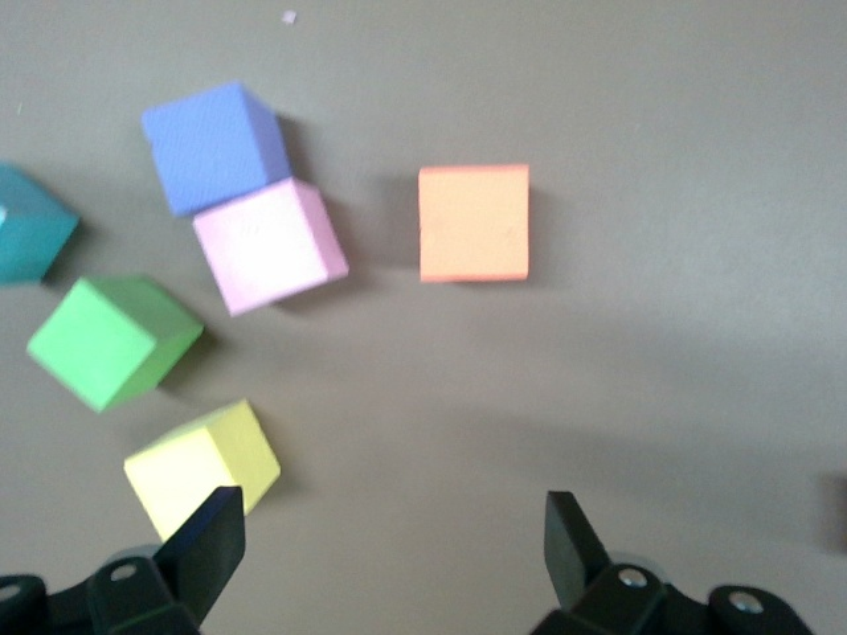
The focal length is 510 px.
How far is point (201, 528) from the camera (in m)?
0.123
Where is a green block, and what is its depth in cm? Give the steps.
Location: (113, 339)
Edge pixels: (70, 389), (159, 284)
Size in pixels = √((159 − 70)² + (389 − 284)²) = 138 px
True size ≈ 8.8 cm
Distance = focal length × true size / size in pixels = 510 × 8.8 / 138 = 32.5 cm
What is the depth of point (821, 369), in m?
0.346
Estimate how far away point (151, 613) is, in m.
0.086
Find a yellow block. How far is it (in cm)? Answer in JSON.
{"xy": [200, 467], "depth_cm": 31.9}
